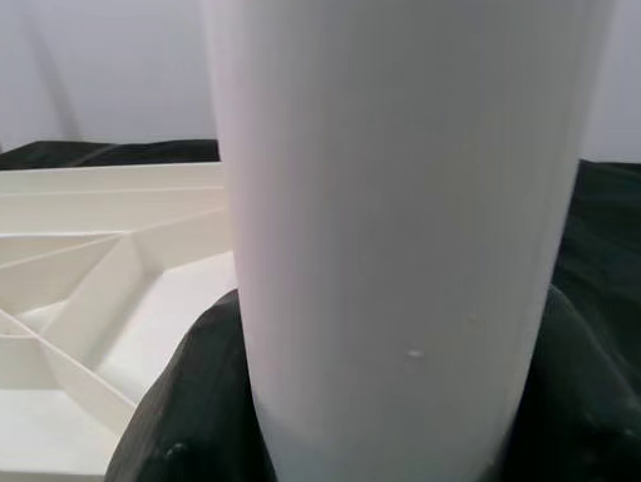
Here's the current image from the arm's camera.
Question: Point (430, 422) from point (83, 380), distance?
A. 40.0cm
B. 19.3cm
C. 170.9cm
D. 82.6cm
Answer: B

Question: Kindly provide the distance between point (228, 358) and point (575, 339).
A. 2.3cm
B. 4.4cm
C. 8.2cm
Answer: B

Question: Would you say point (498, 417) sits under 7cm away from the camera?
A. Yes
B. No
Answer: A

